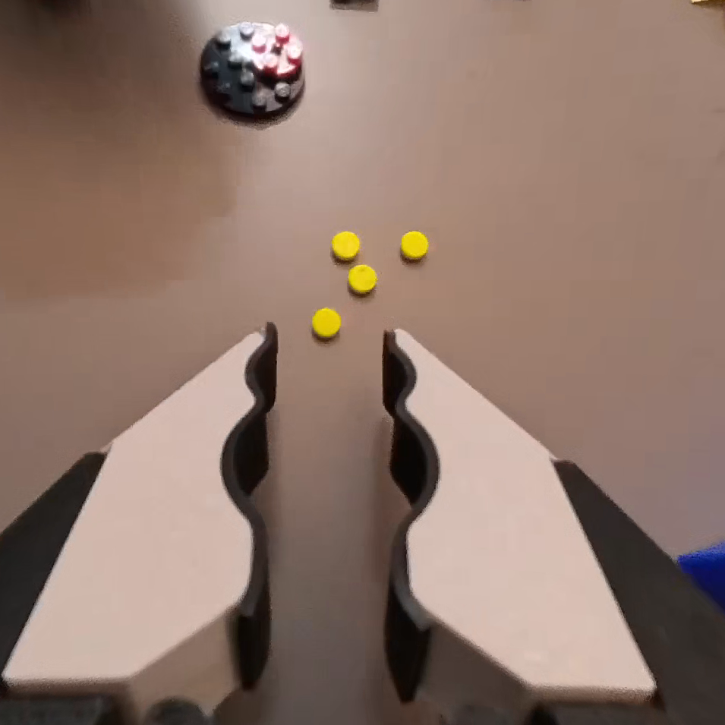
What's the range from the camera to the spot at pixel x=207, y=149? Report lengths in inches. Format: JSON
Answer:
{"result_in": 7.3}
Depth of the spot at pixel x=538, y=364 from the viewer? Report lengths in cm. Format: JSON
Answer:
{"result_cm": 17.9}
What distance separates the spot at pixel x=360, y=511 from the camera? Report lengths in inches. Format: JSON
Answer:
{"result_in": 6.4}
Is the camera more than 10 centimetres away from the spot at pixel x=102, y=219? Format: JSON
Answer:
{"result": true}
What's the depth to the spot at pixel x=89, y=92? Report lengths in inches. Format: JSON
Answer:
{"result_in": 7.3}
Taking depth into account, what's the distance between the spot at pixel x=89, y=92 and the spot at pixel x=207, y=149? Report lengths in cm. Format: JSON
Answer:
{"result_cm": 4.0}
